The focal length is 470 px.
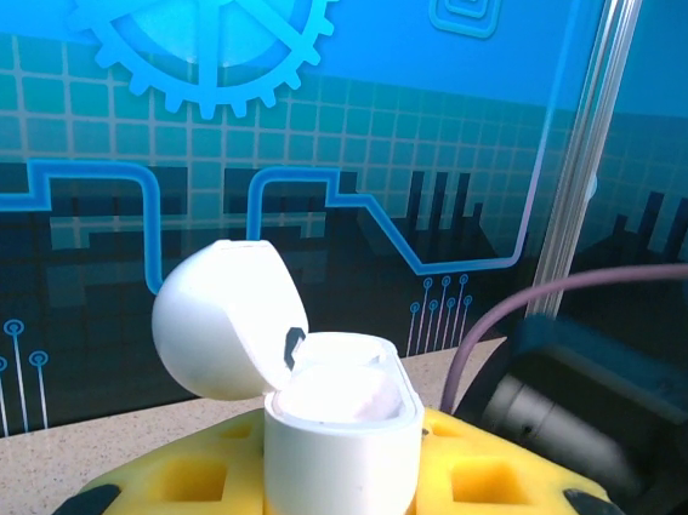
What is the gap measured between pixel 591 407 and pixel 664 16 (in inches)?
29.90

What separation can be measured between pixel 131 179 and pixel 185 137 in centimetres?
7.1

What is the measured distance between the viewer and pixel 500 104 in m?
0.695

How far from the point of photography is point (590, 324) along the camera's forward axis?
2.632 ft

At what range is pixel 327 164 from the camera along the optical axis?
0.590m

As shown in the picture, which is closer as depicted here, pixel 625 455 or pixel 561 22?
pixel 625 455

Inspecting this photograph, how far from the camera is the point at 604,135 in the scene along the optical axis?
0.759 meters

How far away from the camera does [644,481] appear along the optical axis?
0.483 feet

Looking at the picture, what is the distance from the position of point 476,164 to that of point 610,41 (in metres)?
0.282

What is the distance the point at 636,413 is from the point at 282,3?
19.99 inches

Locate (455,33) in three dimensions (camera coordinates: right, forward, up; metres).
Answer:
(0.146, 0.622, 0.294)

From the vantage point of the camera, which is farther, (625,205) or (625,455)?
(625,205)

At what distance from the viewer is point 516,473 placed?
6.2 cm

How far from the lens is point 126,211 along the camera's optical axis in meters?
0.492

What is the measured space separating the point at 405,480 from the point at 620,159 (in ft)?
2.712

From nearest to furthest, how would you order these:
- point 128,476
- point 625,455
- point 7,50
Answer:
point 128,476 → point 625,455 → point 7,50

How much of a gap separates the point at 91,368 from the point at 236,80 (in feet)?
1.176

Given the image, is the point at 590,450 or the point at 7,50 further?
the point at 7,50

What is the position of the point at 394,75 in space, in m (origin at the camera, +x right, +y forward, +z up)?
(0.064, 0.598, 0.229)

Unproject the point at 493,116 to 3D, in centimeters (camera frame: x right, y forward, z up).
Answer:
(21.8, 69.5, 20.5)

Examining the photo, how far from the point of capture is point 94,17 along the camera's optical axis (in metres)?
0.428

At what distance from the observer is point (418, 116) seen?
2.079ft

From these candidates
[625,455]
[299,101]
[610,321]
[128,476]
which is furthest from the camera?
[610,321]
